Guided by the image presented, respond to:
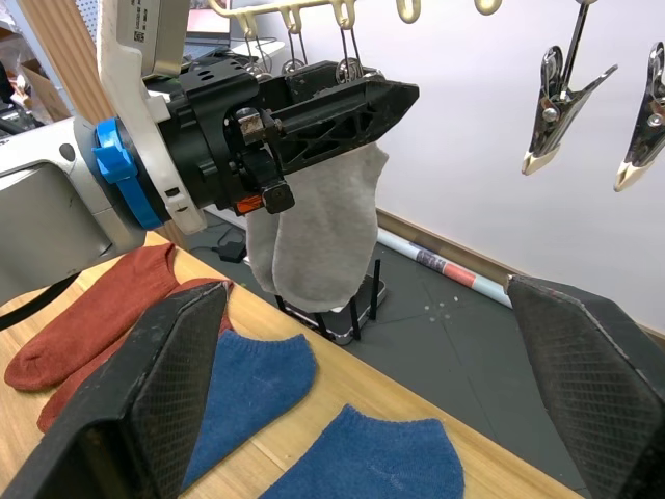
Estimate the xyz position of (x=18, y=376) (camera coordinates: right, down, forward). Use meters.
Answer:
(-0.280, 0.117, 0.356)

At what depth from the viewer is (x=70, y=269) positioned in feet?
0.539

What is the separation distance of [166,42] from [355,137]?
0.086 m

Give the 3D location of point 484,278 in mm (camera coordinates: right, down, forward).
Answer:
(450, 95, 1198)

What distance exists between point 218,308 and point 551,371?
0.074 m

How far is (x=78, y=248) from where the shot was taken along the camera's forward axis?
6.42 inches

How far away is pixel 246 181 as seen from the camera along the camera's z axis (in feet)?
0.583

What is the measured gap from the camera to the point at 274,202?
0.178 meters

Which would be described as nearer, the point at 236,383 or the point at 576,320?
the point at 576,320

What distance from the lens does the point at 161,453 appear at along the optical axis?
65mm

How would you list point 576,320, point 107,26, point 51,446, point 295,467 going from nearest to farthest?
1. point 51,446
2. point 576,320
3. point 107,26
4. point 295,467

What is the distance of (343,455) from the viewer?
0.290 metres

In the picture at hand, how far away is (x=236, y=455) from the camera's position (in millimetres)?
299

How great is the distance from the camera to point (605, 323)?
0.070 metres

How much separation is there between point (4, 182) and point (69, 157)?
2.2 centimetres

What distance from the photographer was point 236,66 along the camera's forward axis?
0.558ft

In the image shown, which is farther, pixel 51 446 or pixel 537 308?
pixel 537 308

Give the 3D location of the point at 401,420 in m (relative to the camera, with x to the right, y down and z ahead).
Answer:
(0.052, 0.132, 0.305)

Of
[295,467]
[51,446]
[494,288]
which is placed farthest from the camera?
[494,288]

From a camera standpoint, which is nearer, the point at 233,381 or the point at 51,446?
the point at 51,446

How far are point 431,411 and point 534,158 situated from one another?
20.2cm

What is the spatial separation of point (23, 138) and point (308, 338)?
0.879 ft

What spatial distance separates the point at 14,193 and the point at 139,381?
0.392 feet
